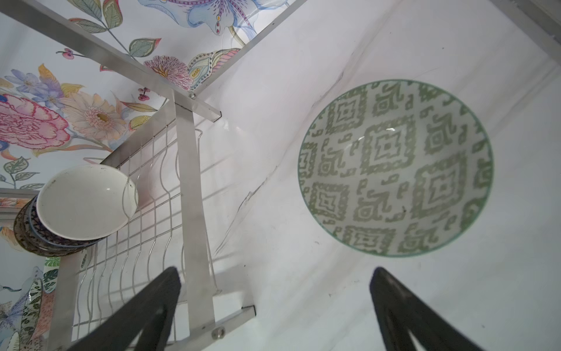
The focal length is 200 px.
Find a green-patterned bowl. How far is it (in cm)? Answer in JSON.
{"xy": [396, 157], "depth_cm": 18.2}
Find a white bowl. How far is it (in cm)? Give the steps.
Position in the image: (86, 205)
Edges: (81, 165), (93, 239)
Apparent size = sqrt((93 - 81)**2 + (239 - 165)**2) = 75 px
Actual size ~ 11.4 cm
Distance from the camera = focal length * actual size / apparent size = 200 * 11.4 / 75 = 30.4 cm
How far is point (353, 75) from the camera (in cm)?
22.0
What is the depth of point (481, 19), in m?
0.170
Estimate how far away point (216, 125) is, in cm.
32.2
